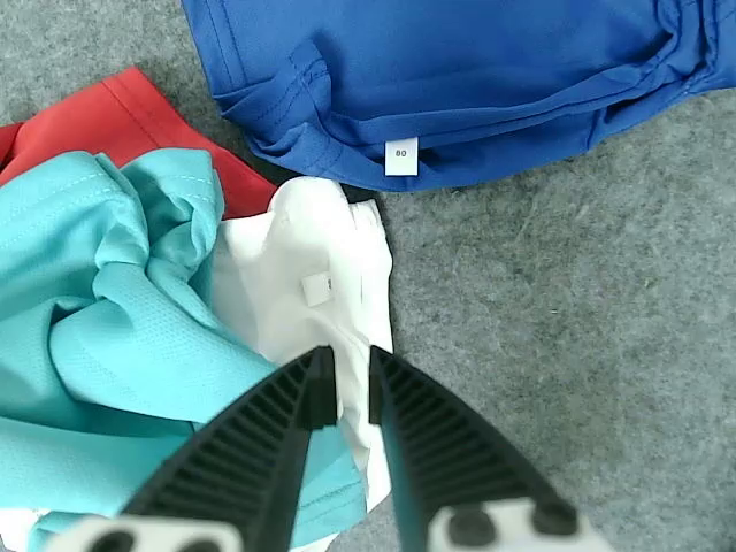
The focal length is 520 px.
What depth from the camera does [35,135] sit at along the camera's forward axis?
232mm

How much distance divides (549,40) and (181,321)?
19.5 cm

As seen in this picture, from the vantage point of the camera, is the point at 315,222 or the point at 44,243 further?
the point at 315,222

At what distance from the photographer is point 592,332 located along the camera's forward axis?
0.254m

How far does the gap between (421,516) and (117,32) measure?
0.871 ft

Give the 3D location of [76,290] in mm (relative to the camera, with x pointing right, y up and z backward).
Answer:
(-111, -5, -199)

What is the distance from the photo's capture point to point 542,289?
0.253m

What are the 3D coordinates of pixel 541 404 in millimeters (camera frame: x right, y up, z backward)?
(87, -64, -260)

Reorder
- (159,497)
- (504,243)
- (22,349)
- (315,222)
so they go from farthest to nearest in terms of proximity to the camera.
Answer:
1. (504,243)
2. (315,222)
3. (22,349)
4. (159,497)

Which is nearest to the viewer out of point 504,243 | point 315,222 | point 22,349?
point 22,349

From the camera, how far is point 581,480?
0.263 metres

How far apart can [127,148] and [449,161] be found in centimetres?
14.3

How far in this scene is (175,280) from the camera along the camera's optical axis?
162 millimetres

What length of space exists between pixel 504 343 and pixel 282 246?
121mm

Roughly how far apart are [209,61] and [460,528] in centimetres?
23.8

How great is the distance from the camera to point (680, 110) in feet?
0.786

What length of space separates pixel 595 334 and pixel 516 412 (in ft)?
0.178

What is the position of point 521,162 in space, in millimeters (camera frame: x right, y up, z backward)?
(70, 52, -236)

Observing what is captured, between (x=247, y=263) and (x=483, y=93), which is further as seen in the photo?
(x=483, y=93)

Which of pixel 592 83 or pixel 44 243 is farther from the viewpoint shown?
pixel 592 83

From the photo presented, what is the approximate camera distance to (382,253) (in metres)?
0.240

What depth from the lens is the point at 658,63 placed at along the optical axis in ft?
0.718

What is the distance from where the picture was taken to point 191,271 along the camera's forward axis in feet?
0.561
